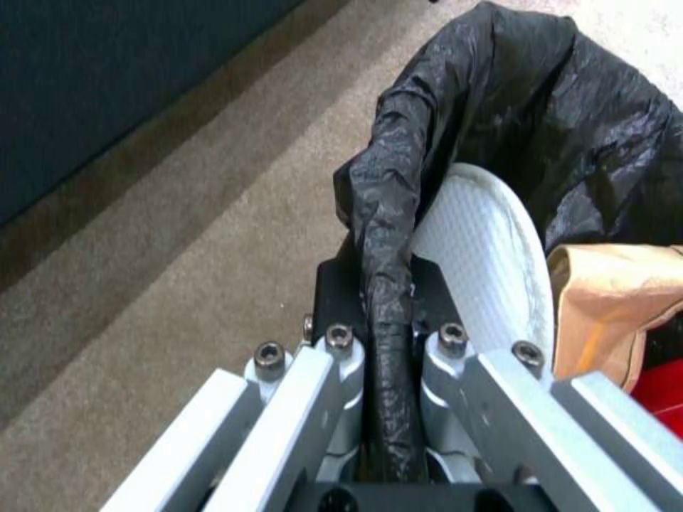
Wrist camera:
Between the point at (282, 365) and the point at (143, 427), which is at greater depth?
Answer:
The point at (143, 427) is the more distant one.
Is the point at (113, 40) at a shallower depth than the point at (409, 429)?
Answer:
no
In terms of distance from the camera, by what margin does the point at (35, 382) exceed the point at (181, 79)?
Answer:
Something like 7.4 cm.
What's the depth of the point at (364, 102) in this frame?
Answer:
61.3 cm.
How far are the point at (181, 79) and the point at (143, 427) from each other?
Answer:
Somewhere around 28.8 cm.
